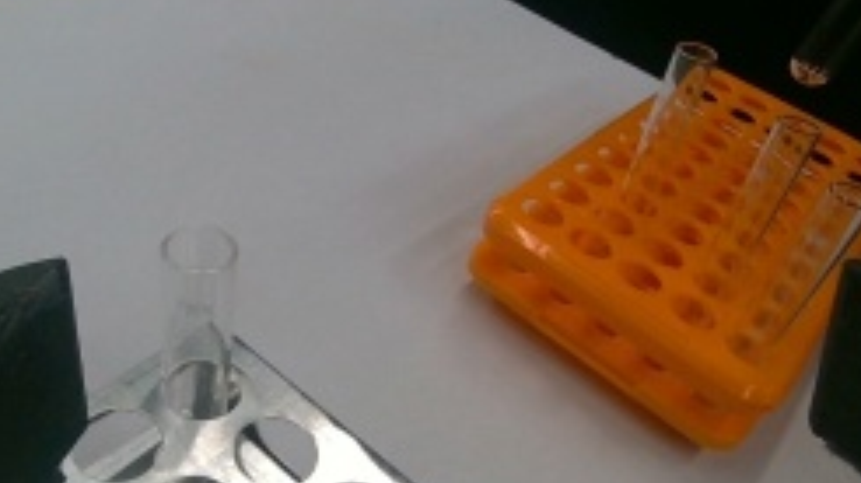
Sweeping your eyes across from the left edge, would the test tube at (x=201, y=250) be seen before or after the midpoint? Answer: before
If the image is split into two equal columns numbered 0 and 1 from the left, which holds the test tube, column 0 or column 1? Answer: column 0
